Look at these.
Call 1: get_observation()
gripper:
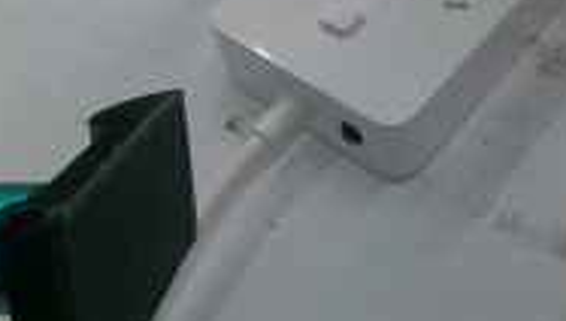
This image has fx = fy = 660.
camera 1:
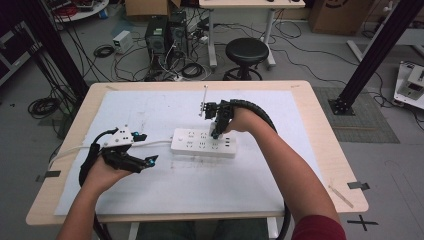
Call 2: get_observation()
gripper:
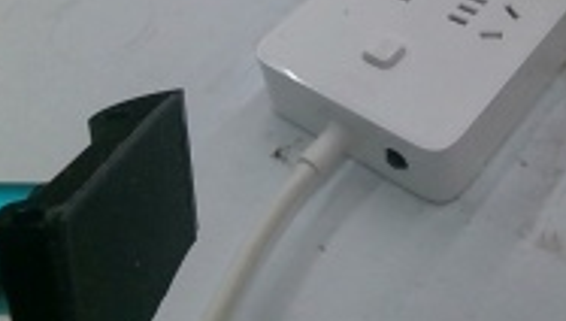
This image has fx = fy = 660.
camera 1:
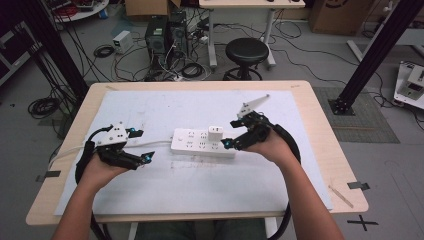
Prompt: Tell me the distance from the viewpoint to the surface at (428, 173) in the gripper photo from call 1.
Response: Somewhere near 0.210m.

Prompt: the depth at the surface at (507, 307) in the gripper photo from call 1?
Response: About 0.181m.

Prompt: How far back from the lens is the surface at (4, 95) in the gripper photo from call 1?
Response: It's roughly 0.271m from the lens.

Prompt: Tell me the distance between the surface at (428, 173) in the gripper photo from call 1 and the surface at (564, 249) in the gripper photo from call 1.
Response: Around 0.048m.

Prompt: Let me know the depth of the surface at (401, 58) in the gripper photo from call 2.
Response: Depth: 0.221m.

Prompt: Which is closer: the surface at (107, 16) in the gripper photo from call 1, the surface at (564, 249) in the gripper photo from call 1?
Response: The surface at (564, 249) in the gripper photo from call 1, by the look of it.

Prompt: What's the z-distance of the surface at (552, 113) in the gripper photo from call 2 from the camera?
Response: I'd say 0.228m.

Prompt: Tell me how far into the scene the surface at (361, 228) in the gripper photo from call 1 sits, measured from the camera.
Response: The camera is 0.204m from the surface at (361, 228) in the gripper photo from call 1.

